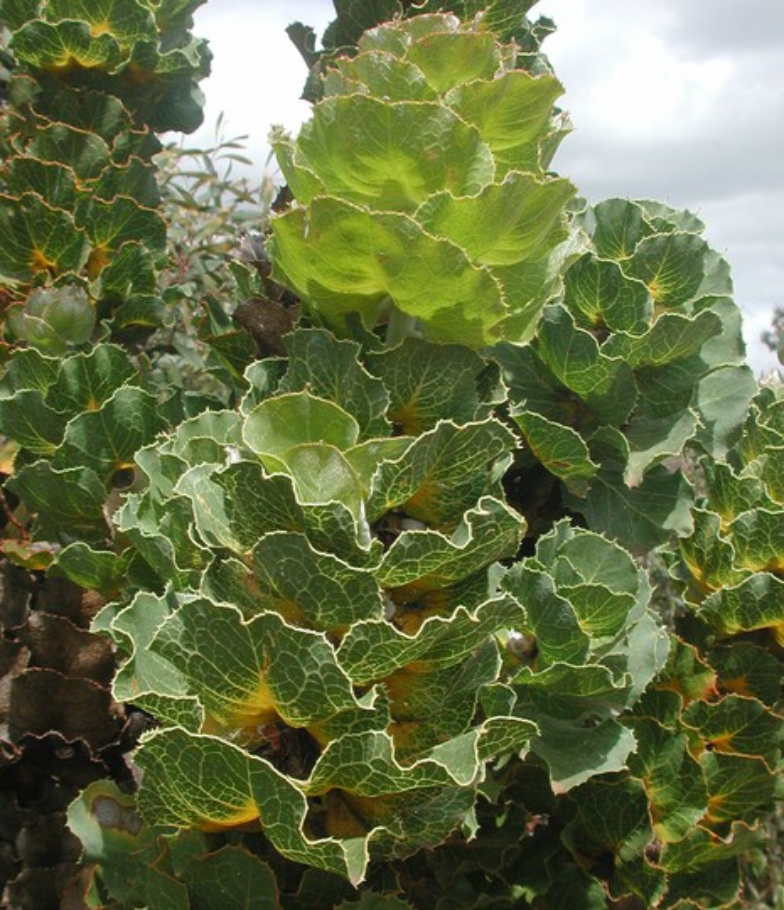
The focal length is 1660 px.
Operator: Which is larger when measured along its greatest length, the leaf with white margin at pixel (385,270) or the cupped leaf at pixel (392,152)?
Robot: leaf with white margin
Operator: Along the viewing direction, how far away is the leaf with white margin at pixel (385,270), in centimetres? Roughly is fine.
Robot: 88
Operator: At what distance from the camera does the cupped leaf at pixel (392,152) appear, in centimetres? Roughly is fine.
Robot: 88
